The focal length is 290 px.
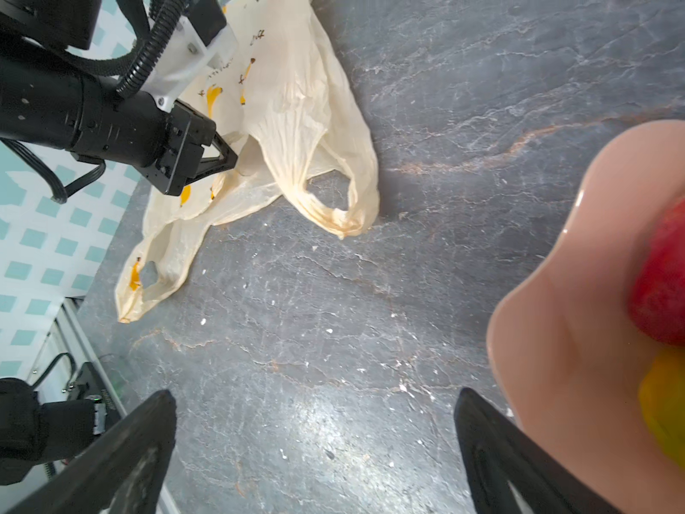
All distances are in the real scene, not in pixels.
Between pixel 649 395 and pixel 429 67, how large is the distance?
0.889 feet

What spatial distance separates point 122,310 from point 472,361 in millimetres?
457

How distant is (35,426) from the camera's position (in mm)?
304

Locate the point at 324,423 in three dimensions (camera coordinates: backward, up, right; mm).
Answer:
(-236, -126, -16)

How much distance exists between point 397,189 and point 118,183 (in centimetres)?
59.4

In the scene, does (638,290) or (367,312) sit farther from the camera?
(367,312)

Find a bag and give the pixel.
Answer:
[334, 200]

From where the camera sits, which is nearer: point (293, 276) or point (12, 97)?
point (12, 97)

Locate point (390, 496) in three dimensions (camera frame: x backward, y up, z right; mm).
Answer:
(-204, -152, 31)

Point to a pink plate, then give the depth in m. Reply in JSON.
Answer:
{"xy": [555, 334], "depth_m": 0.155}

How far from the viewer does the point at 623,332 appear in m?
0.165

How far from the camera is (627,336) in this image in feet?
0.540

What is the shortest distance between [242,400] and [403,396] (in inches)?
6.29

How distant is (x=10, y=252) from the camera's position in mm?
456

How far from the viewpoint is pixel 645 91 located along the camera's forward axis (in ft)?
0.666

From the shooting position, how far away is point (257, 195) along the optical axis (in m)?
0.338

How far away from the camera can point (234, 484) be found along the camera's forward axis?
0.845 feet

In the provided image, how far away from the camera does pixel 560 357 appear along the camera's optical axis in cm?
15.7
